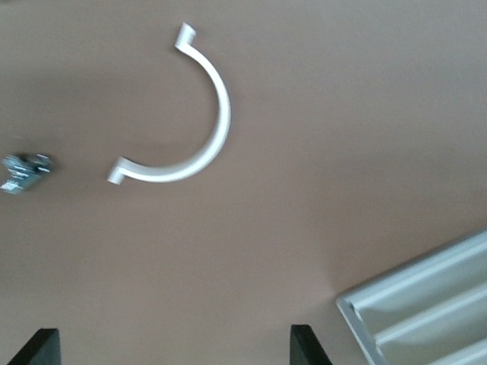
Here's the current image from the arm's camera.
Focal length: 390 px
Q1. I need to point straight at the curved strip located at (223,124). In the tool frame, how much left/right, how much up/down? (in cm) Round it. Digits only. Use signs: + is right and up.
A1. 3, 11

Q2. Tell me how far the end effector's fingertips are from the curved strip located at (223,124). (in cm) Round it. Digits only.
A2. 31

